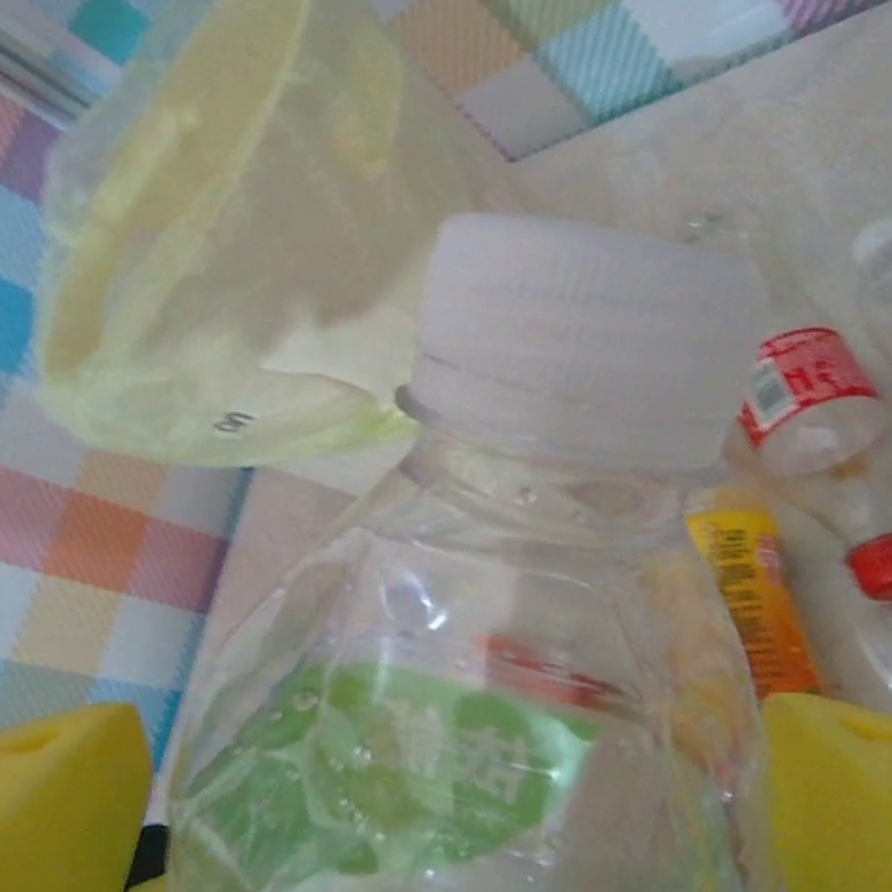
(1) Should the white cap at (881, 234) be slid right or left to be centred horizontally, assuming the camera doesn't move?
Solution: left
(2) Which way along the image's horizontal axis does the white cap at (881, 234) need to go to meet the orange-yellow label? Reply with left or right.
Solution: left
